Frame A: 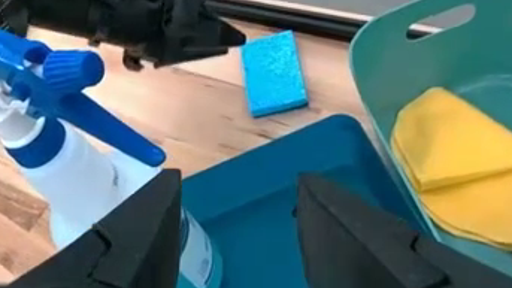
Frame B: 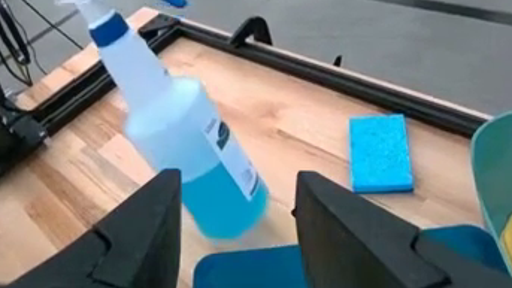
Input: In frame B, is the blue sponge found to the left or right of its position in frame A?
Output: right
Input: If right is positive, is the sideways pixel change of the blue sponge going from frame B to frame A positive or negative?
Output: negative
